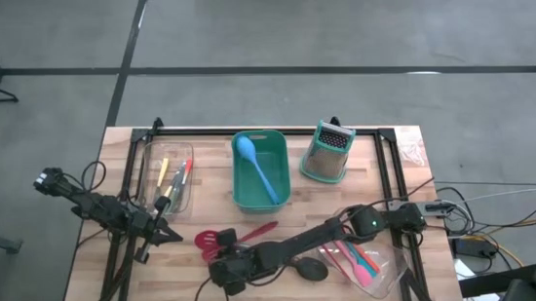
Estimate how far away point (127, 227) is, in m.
0.83
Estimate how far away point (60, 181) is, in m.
0.88
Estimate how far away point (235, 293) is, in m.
0.89
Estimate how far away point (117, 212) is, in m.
0.77
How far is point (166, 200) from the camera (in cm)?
85.8
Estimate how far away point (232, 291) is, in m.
0.88
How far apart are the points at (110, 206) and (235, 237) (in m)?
0.35
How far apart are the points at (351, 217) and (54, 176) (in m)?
0.83
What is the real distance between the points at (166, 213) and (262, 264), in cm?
32.9
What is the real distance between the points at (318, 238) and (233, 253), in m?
0.27
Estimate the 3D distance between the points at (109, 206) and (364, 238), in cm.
62.3
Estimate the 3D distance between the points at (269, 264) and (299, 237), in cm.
9.8
